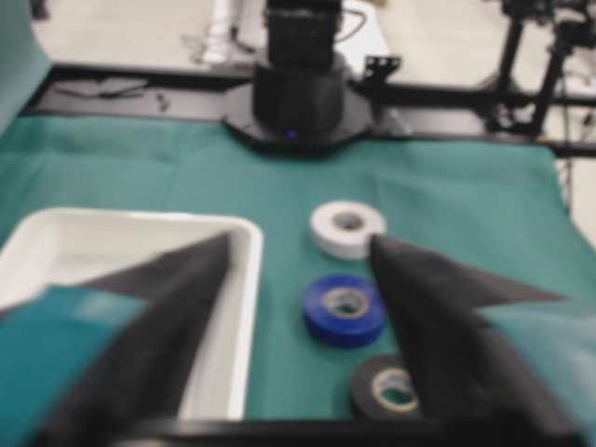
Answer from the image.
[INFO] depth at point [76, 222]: 21.1 inches
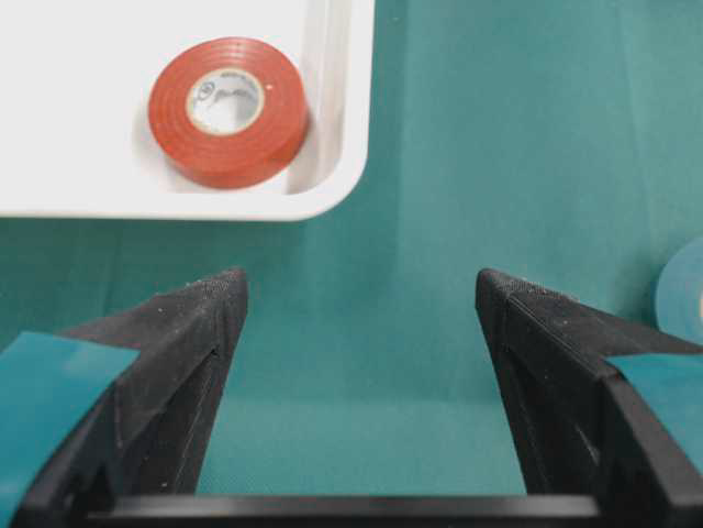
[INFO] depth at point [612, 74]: 13.1 inches
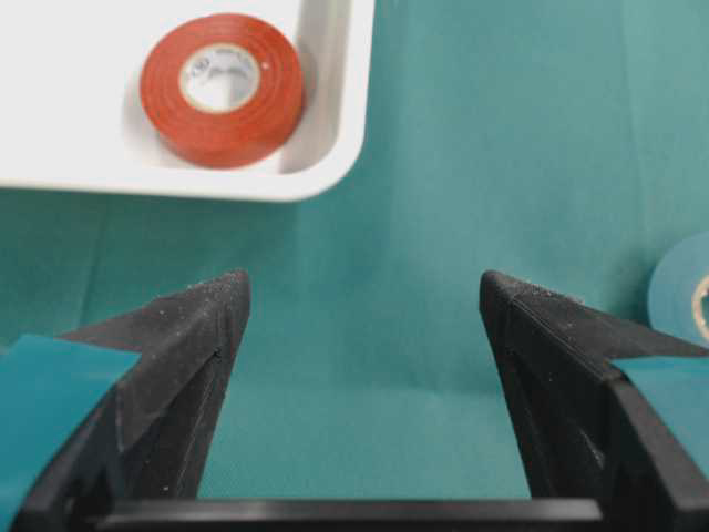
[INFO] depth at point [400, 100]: 13.0 inches
